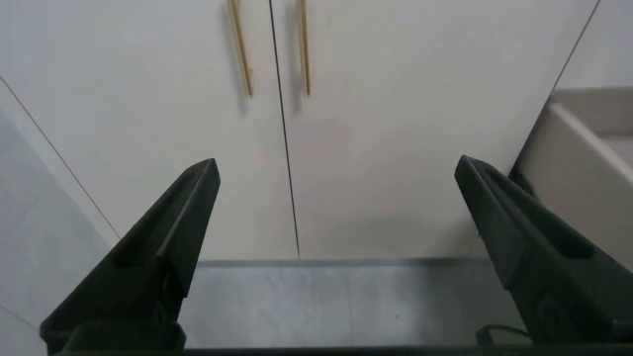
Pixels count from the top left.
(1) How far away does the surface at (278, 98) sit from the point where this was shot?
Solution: 45.9 cm
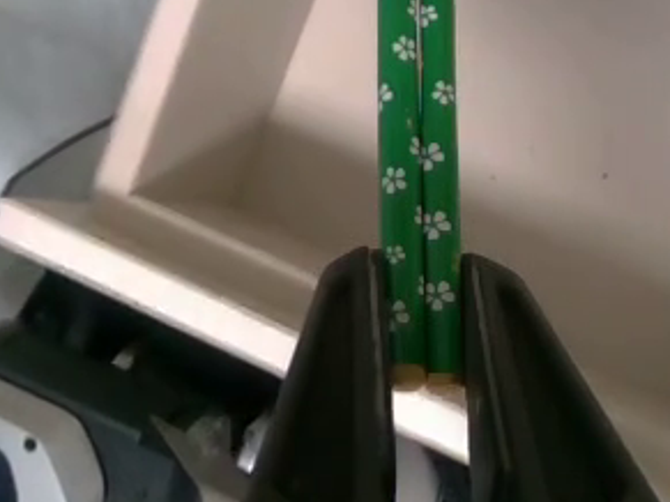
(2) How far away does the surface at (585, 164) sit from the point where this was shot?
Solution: 42.0 cm
